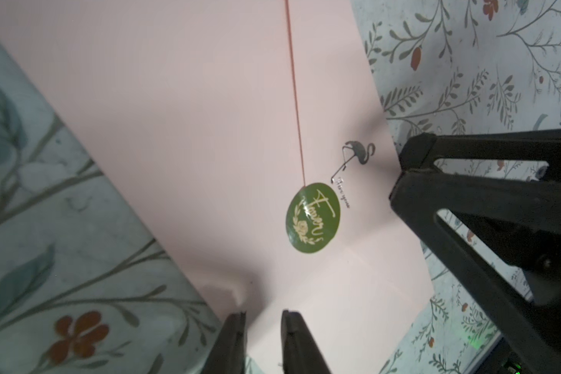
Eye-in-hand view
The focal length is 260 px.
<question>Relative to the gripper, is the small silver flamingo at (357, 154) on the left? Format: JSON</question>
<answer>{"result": false}</answer>
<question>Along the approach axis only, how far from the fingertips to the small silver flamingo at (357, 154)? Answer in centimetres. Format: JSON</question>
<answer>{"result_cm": 4.4}</answer>
